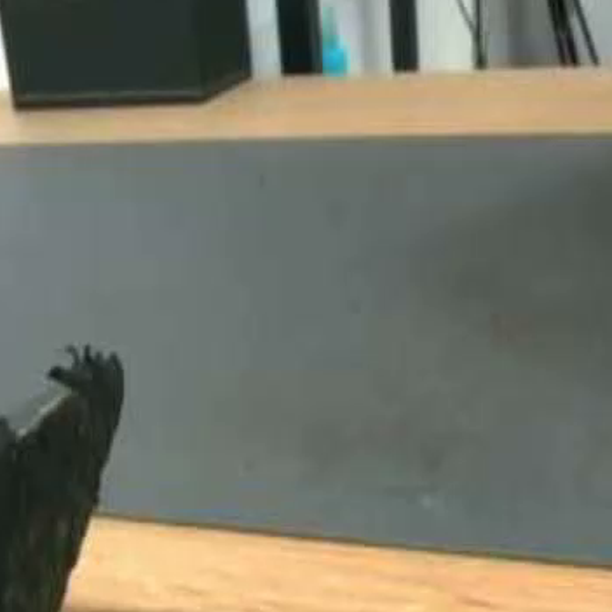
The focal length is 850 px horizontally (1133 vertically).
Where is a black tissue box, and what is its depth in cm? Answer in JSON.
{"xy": [102, 32], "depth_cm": 78.1}
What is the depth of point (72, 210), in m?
0.527
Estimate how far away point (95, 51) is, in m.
0.787
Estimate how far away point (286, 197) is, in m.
0.514
